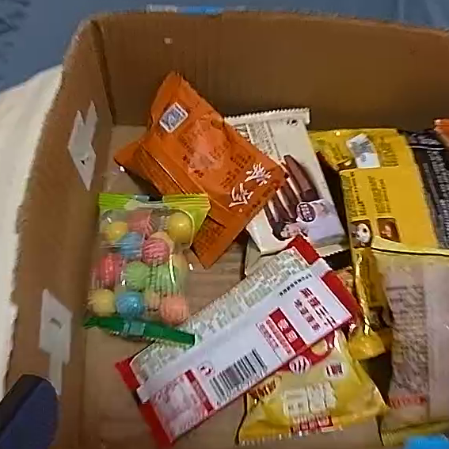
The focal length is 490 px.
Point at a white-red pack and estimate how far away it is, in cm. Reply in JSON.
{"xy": [292, 300], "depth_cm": 25.6}
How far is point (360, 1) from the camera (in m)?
0.944
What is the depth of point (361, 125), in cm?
34.7
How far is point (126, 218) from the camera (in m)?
0.286
